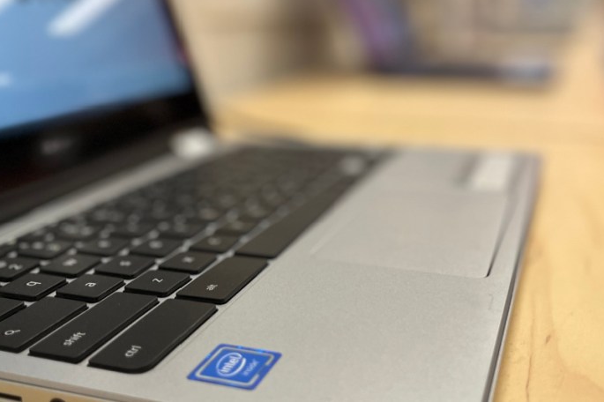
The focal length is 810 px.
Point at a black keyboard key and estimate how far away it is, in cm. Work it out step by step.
Position in the image: (152, 336)
Edge pixels: (97, 367), (210, 304)
Size in pixels = sqrt((210 - 97)^2 + (367 - 304)^2) = 129 px
Physical size: about 2.8 cm
Distance from the camera = focal length * physical size / size in pixels = 810 * 2.8 / 129 = 17.6 cm
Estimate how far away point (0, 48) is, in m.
0.260
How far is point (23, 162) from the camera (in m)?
0.259
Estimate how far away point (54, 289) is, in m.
0.198
